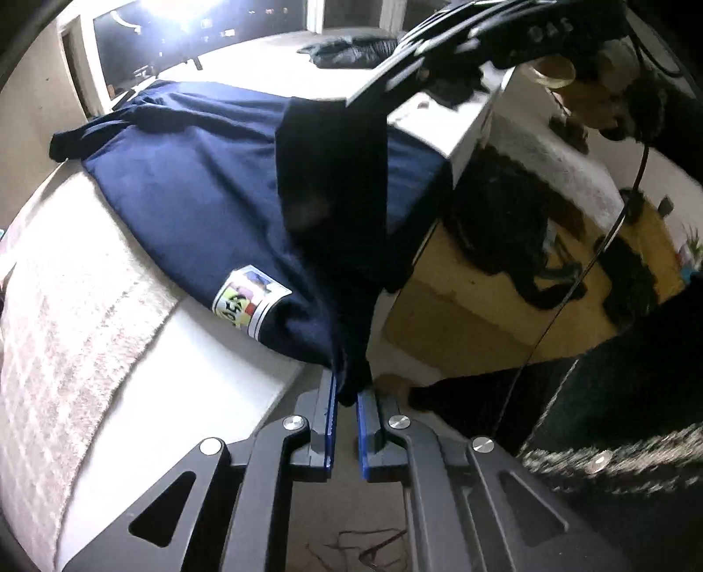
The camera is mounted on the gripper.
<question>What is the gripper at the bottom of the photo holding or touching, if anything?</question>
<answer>The edge of the dark blue fabric</answer>
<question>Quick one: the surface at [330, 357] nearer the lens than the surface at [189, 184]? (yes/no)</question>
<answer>yes</answer>
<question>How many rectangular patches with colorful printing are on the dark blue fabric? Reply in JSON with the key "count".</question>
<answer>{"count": 1}</answer>
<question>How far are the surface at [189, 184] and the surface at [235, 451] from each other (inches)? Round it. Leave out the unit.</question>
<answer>8</answer>
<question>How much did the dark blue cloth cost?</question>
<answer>The photo doesn't show what the cloth cost, so I can't tell.</answer>
